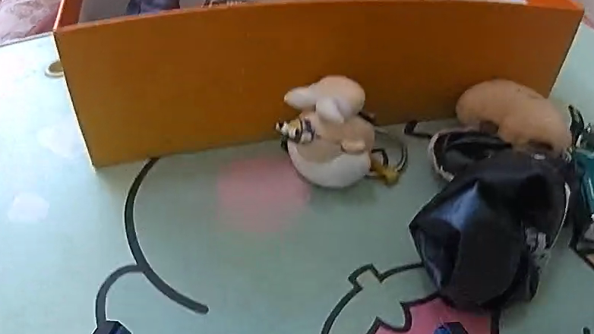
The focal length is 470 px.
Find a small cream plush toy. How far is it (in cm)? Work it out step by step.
Location: (328, 141)
Edges: (311, 85), (348, 186)
Apparent span = sqrt((348 - 311)^2 + (186 - 85)^2) = 108 px
True span ≈ 3.9 cm
Depth = focal length * true span / apparent span = 470 * 3.9 / 108 = 17.0 cm
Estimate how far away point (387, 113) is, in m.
0.201
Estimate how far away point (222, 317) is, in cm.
14.7
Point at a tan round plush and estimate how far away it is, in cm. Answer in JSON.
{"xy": [514, 110], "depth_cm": 17.8}
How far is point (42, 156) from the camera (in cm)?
19.4
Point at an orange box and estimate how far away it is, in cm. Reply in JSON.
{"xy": [197, 76], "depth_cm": 16.6}
